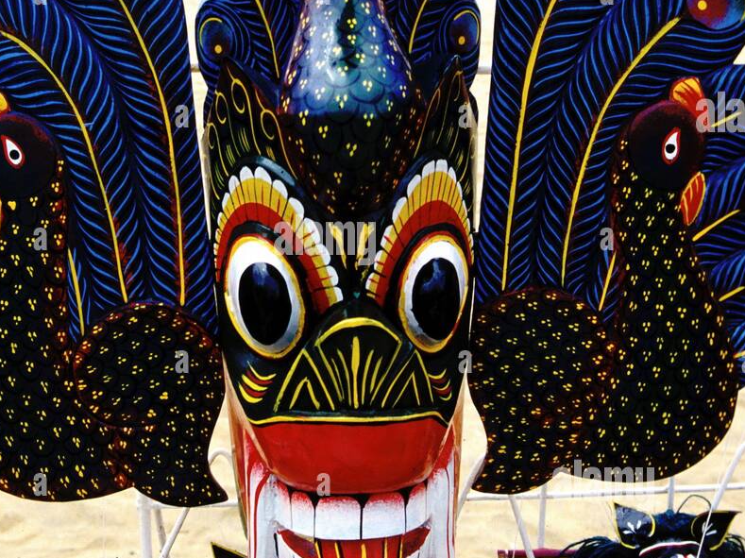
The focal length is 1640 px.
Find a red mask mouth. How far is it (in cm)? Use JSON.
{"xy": [355, 543], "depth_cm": 94.2}
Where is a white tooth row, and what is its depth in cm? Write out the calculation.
Location: (350, 527)
Edge pixels: (250, 532), (452, 525)
Span in pixels = √((452 - 250)² + (532 - 525)²) = 202 px
True span ≈ 11.9 cm
Distance from the camera = focal length · true span / span in pixels = 1640 · 11.9 / 202 = 96.6 cm
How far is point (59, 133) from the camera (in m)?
1.006
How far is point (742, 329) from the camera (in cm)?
108.4
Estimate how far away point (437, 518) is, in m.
0.975
